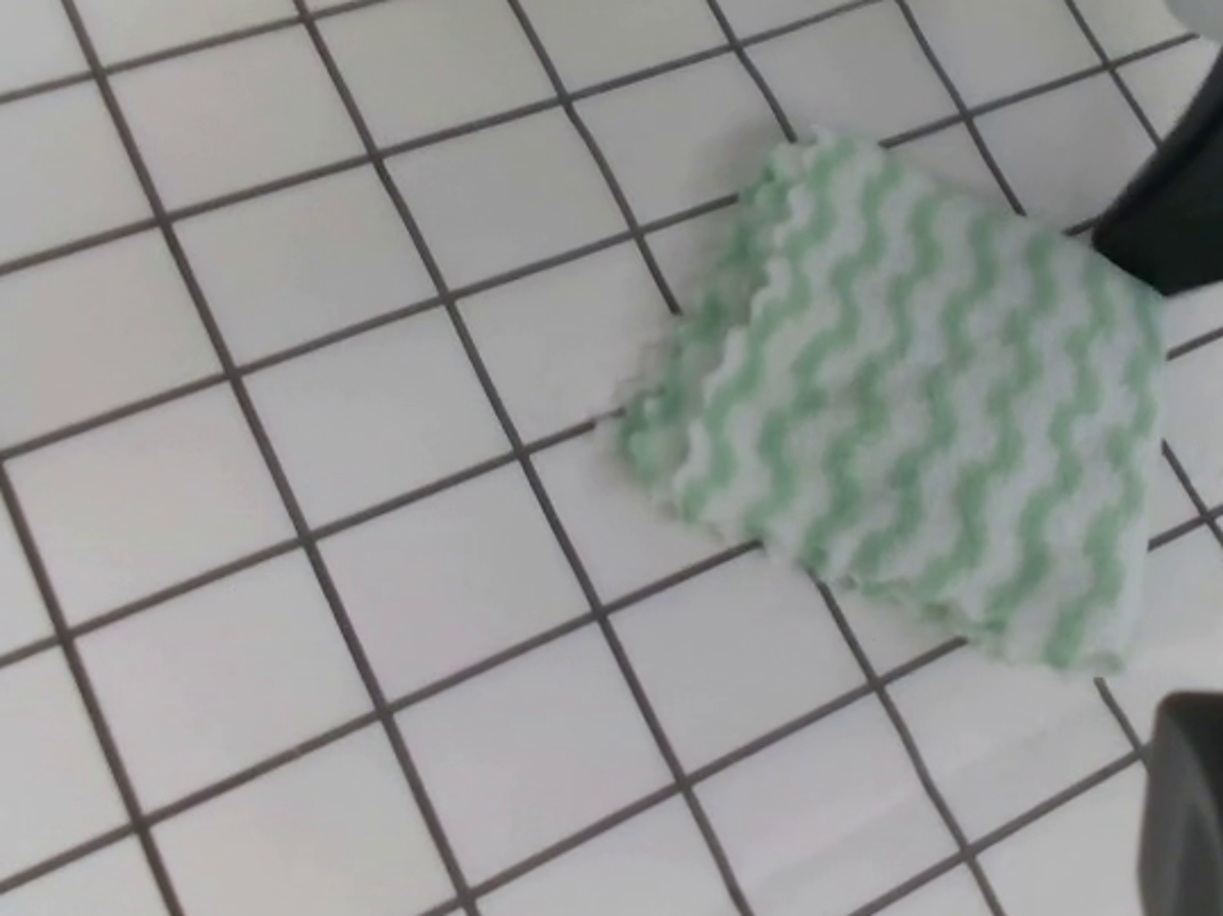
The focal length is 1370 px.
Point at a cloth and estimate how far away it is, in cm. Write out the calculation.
Position in the image: (901, 394)
Edge pixels: (704, 297), (1147, 498)
Size in the image = sqrt((1147 - 704)^2 + (498 - 297)^2) = 486 px
Physical size ≈ 11.6 cm
Distance = focal length * physical size / size in the image = 1370 * 11.6 / 486 = 32.7 cm
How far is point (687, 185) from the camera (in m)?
0.334
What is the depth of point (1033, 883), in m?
0.291
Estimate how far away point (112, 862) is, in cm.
25.8
